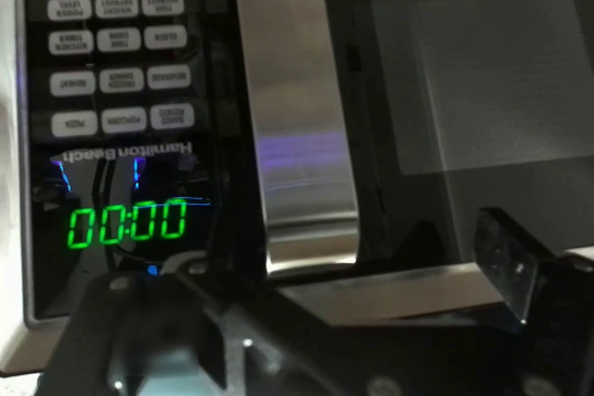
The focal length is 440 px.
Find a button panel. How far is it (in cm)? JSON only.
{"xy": [120, 78], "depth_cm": 17.7}
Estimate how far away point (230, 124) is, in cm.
17.9
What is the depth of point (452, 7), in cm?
20.2
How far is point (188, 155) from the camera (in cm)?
17.4
